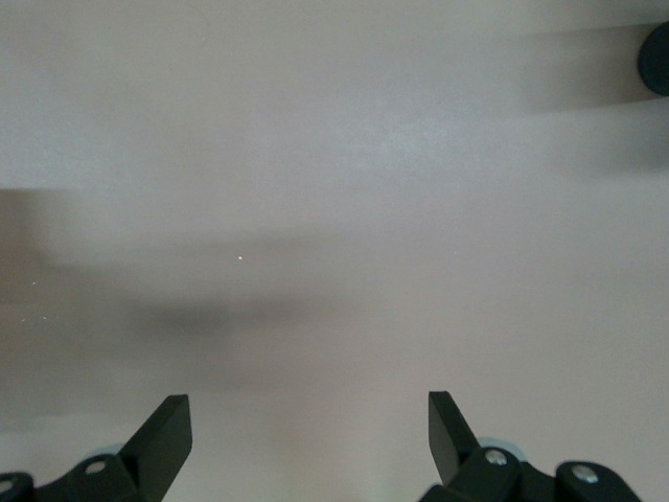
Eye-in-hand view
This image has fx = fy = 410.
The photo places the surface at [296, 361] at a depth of 0.61 m.
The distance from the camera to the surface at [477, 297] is 0.59 m.
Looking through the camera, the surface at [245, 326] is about 0.60 m away.
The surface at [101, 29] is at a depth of 0.54 m.
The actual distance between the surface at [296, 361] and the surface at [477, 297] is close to 0.28 m.
